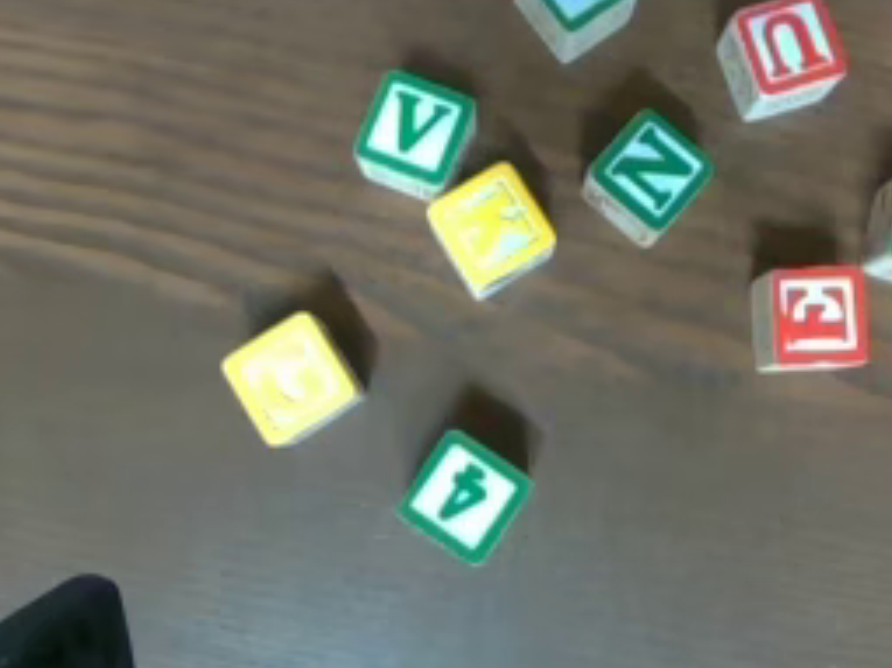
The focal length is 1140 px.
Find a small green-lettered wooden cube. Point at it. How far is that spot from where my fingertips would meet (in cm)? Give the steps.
Where the fingertips would meet: pixel (553, 645), depth ≈ 9.5 cm
Small green-lettered wooden cube: pixel (466, 498), depth ≈ 33.5 cm
Forward = object depth − fingertip depth = 33.5 − 9.5 = 24.0 cm
Right of the fingertips ≈ -2.8 cm
Down from the fingertips ≈ 4.2 cm
Total distance = √(forward² + right² + down²) = √(24.0² + (-2.8)² + 4.2²) = 24.5 cm
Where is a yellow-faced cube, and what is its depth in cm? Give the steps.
Position in the image: (491, 225)
Edges: (466, 186), (521, 275)
Span in pixels = √((521 − 466)² + (275 − 186)²) = 105 px
Actual span ≈ 3.2 cm
Distance = focal length × actual span / span in pixels = 1140 × 3.2 / 105 = 34.7 cm
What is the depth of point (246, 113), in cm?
38.2
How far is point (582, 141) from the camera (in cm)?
38.7
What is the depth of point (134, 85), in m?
0.38
